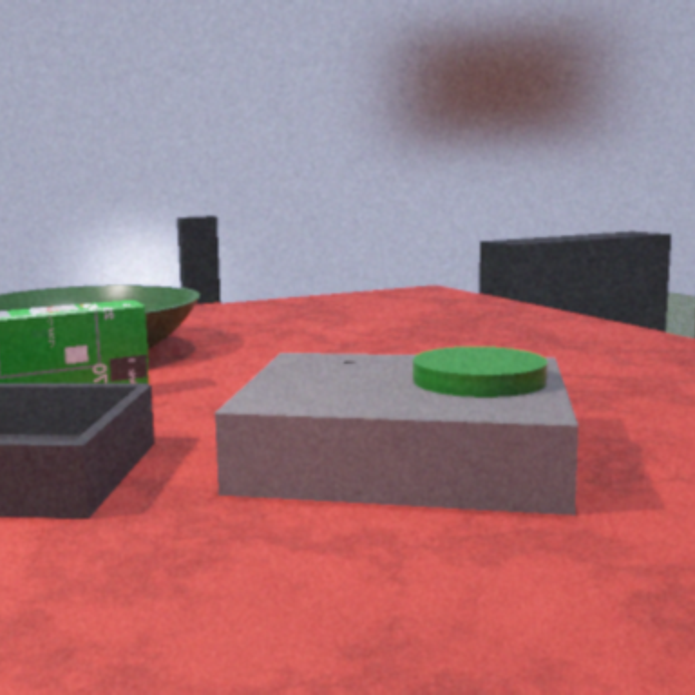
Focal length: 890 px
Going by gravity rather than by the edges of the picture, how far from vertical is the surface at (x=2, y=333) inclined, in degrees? Approximately 0 degrees
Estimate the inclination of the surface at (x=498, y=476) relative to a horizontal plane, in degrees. Approximately 90 degrees
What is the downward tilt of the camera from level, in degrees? Approximately 12 degrees
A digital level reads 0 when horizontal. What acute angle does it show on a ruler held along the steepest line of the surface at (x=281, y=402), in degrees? Approximately 0 degrees
